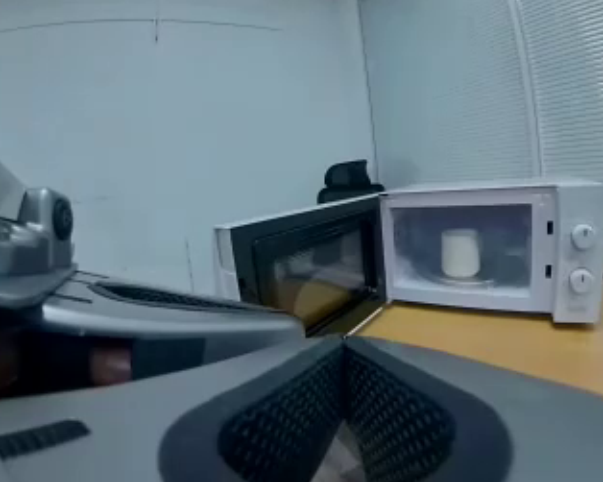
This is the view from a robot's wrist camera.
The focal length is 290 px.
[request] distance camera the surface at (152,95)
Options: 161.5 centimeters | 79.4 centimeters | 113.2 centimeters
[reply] 161.5 centimeters
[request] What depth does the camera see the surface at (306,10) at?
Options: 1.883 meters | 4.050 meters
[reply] 1.883 meters
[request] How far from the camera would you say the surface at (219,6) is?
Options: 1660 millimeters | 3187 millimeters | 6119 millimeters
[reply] 1660 millimeters
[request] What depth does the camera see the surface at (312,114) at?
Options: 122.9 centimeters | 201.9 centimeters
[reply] 201.9 centimeters
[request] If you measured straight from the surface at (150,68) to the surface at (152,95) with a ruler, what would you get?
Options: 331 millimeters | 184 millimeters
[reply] 184 millimeters
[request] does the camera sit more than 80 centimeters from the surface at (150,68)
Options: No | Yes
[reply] Yes
